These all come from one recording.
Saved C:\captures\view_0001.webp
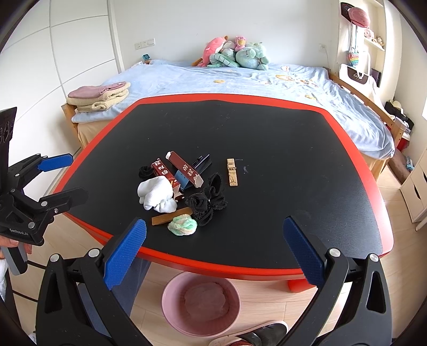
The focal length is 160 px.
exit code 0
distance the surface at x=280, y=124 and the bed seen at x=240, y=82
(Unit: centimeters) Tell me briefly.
The distance is about 60 centimetres.
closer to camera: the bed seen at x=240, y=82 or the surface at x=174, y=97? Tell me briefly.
Looks like the surface at x=174, y=97.
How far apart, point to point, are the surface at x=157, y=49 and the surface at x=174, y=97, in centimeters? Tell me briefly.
It's about 140 centimetres.
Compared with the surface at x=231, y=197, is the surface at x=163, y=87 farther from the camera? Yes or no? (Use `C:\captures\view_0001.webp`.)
Yes.
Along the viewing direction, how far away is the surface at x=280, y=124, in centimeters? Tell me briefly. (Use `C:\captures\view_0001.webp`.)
The camera is 37 centimetres from the surface at x=280, y=124.
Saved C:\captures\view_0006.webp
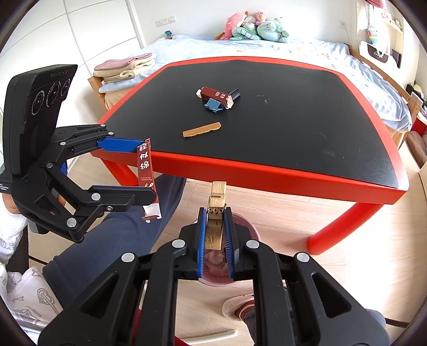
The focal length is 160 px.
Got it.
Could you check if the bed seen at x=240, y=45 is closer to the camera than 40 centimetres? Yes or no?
No.
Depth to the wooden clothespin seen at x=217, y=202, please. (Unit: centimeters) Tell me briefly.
13 centimetres, roughly.
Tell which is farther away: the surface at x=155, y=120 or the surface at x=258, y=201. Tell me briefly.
The surface at x=258, y=201 is the more distant one.
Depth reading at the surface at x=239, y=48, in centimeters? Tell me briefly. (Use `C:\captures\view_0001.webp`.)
108 centimetres, roughly.
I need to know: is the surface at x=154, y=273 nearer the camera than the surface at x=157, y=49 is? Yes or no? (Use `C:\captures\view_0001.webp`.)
Yes.
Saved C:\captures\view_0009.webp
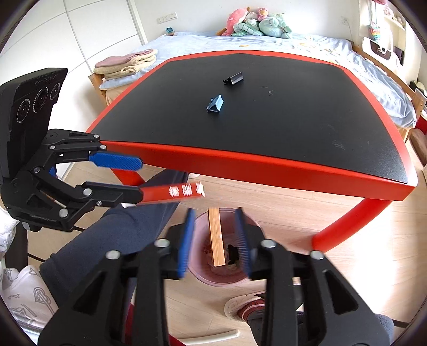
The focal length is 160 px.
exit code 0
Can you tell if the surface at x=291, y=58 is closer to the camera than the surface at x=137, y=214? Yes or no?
No.
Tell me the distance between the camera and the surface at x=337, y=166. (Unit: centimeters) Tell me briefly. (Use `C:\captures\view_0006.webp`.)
The surface at x=337, y=166 sits about 17 centimetres away.
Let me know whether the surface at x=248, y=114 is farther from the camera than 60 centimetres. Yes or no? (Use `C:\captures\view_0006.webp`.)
No.
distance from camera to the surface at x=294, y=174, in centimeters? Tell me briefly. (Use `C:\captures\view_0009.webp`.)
That's 17 centimetres.
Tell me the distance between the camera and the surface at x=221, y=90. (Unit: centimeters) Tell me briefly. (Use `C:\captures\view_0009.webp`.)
It's roughly 29 centimetres from the lens.
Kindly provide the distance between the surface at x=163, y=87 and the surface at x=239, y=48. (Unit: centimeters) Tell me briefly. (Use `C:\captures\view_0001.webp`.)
Looks like 78 centimetres.
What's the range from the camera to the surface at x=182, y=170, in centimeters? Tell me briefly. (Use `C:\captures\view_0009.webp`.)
Roughly 24 centimetres from the viewpoint.
